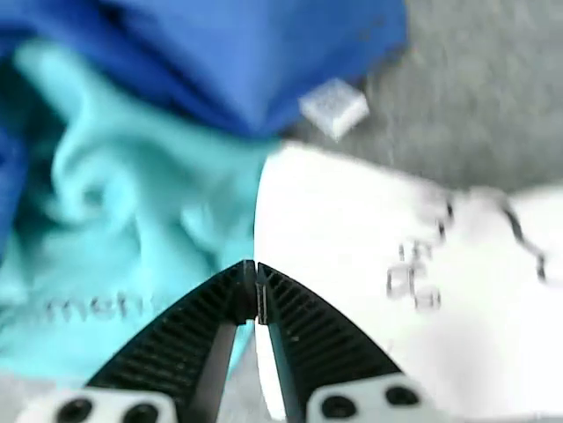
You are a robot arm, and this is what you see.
- point column 182, row 370/point column 31, row 220 closer to camera: Point column 182, row 370.
- est. distance point column 182, row 370 to point column 476, row 169: 15 centimeters.
- front-most of point column 37, row 325, point column 198, row 58: Point column 198, row 58.
- point column 559, row 199 depth value: 18 centimeters.
- point column 476, row 169 depth value: 17 centimeters.
